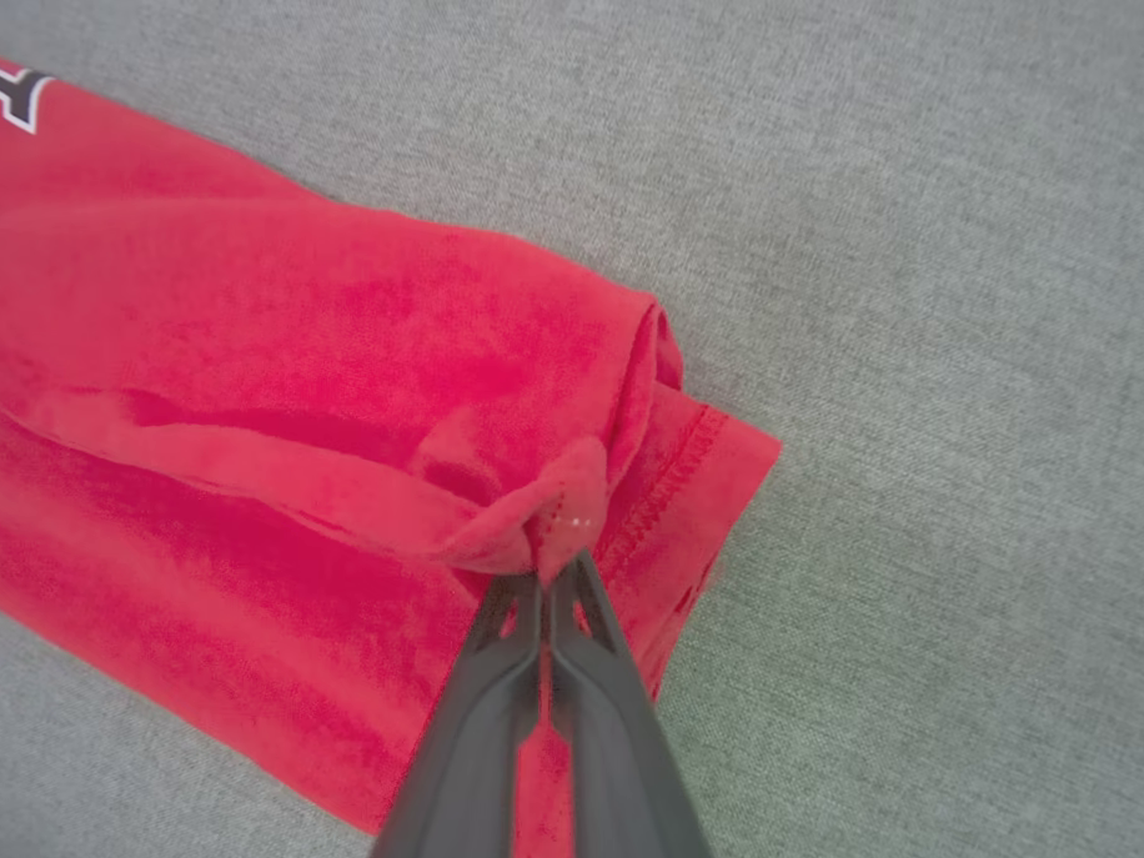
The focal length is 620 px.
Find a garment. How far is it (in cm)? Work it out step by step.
Pixel: (224, 407)
Opposite edges: (76, 654), (280, 176)
Size in the image = √((280 − 76)² + (654 − 176)²) = 520 px
True size ≈ 13.6 cm
Distance from the camera = focal length × true size ÷ size in the image = 620 × 13.6 ÷ 520 = 16.2 cm
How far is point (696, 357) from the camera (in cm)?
15.1
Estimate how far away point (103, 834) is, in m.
0.168
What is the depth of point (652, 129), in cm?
16.0
